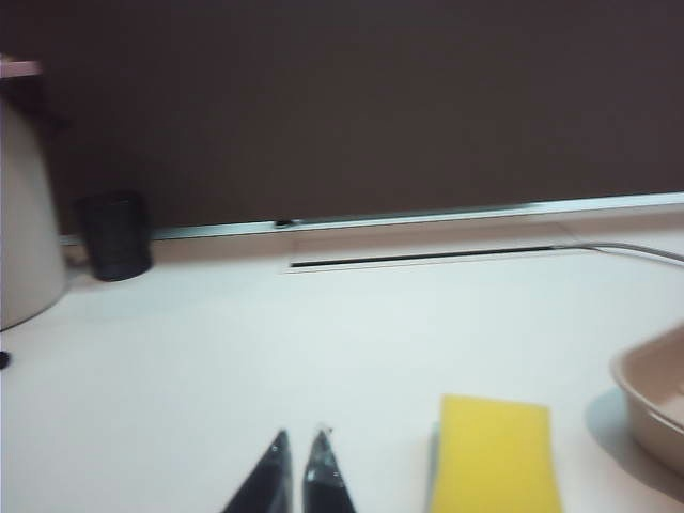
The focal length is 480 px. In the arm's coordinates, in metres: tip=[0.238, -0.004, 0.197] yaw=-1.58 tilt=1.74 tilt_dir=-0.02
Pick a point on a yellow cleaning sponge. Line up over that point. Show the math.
Yellow cleaning sponge: at (495, 469)
Spot straight below the gripper: below the image
Gap right in the image ≈ 0.081 m
Gap up in the image ≈ 0.141 m
Image right, in the arm's axes = (cos(yaw), sin(yaw)) = (cos(-1.58), sin(-1.58)) = (-0.009, -1.000)
Image up, in the arm's axes = (-sin(yaw), cos(yaw)) = (1.000, -0.009)
Move = gap right × image right + gap up × image up = 0.081 × (-0.009, -1.000) + 0.141 × (1.000, -0.009) = (0.140, -0.082) m
New position = tip + move = (0.238, -0.004) + (0.140, -0.082) = (0.378, -0.086) m
Length of the move = √(0.140² + (-0.082)²) = 0.162 m
Lined up before moving (within 0.02 m)? 0.162 ≥ 0.02, so no
